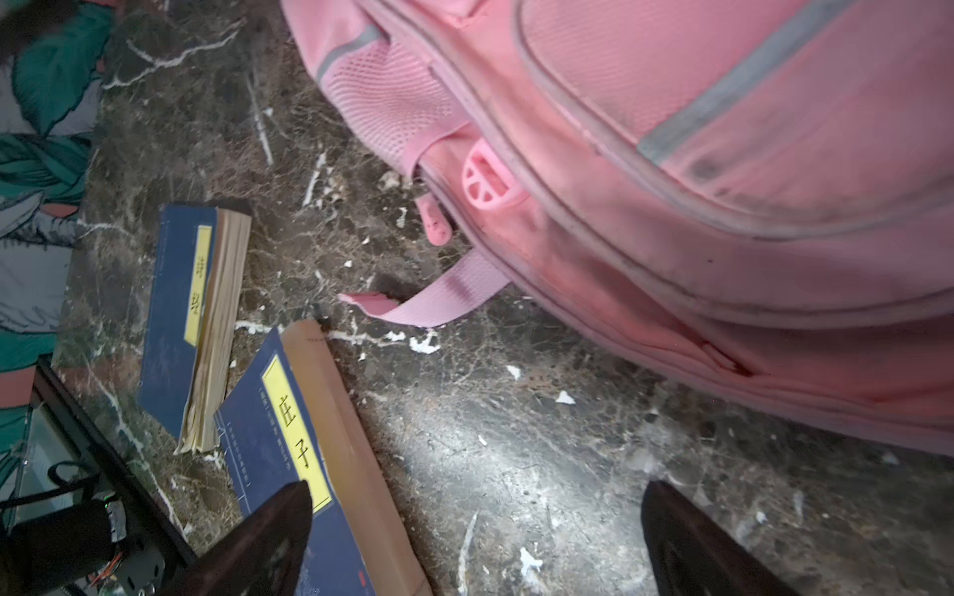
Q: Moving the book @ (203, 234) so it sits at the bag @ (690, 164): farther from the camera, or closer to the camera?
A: closer
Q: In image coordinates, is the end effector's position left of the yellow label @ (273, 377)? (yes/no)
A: no
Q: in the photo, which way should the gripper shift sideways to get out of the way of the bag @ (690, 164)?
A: left
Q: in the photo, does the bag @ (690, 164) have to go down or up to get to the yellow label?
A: down
